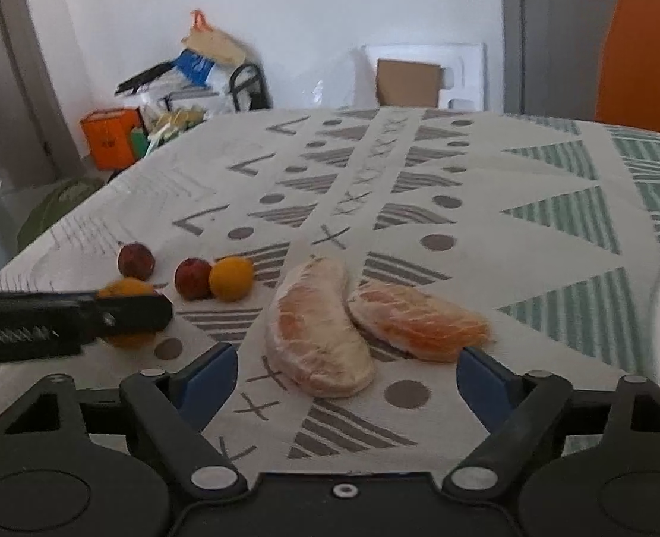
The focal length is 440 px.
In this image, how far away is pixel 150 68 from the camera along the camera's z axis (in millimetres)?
1854

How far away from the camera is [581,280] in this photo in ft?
0.670

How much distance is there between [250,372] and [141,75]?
6.704 ft

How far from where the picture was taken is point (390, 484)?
5.8 centimetres

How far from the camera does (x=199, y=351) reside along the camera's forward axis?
0.711 feet

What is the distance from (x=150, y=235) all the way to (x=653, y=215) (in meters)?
0.352

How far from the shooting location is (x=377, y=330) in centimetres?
19.8

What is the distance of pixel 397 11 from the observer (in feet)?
4.527

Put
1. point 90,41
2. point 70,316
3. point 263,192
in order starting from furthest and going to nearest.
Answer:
point 90,41
point 263,192
point 70,316

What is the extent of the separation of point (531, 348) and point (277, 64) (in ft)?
5.856

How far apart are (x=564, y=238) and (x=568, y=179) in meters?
0.072

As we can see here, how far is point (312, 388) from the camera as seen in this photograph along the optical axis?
18.1 centimetres

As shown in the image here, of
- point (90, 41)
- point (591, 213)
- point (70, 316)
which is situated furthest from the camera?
point (90, 41)

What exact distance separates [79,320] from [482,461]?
0.141 metres

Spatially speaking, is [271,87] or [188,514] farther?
[271,87]

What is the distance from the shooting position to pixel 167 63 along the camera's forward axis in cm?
176.4

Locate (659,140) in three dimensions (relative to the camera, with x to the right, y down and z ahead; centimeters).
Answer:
(29.5, -11.1, 30.5)

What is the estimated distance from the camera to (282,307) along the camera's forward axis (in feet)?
0.683

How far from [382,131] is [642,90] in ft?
1.223

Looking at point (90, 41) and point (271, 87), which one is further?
point (90, 41)

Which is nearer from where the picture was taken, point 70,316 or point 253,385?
point 70,316

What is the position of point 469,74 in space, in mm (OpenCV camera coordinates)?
(492, -684, 1408)

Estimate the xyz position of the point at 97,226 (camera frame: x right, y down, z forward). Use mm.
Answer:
(-198, -33, 339)
